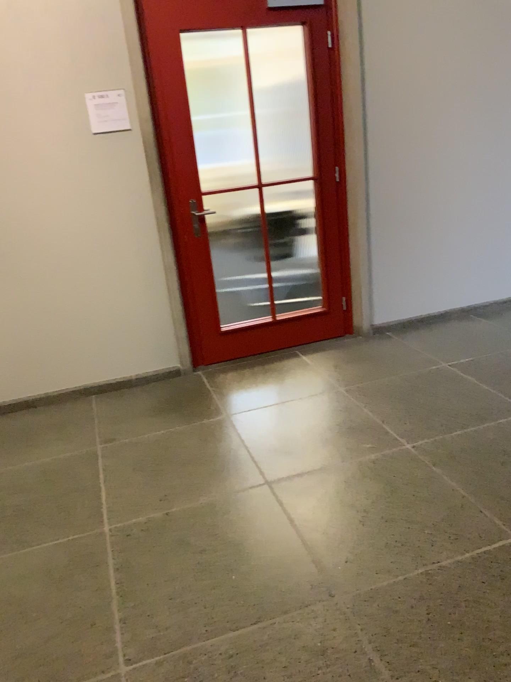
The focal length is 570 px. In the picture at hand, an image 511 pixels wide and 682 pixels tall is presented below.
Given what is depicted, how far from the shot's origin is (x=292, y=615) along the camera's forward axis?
1.73 metres

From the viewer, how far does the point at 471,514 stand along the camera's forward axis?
2.07m

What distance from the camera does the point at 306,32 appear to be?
334cm

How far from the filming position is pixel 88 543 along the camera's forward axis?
2141 millimetres

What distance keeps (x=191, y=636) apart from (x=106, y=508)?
2.60 ft

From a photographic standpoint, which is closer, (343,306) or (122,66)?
(122,66)

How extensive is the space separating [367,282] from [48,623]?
285cm

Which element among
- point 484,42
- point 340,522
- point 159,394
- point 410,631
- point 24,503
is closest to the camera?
point 410,631

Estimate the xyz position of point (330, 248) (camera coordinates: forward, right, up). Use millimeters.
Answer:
(3811, 510, 577)

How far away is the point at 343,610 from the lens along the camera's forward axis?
68.0 inches

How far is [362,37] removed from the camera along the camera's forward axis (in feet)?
11.2

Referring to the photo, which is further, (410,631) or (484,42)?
(484,42)

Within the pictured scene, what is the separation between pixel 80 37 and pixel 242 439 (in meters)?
2.25

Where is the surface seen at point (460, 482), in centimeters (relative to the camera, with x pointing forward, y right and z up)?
(227, 83, -60)

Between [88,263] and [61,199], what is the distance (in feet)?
1.26

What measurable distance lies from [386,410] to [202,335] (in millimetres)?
1332

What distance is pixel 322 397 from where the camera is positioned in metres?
3.13

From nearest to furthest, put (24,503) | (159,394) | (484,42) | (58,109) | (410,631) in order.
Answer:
(410,631), (24,503), (58,109), (159,394), (484,42)

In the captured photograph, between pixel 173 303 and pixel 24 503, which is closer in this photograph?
pixel 24 503

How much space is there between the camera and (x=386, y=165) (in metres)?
3.70

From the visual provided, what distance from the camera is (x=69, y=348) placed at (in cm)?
342

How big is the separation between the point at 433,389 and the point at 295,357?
976 millimetres

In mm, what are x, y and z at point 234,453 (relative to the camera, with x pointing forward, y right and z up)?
(2682, -95, -565)
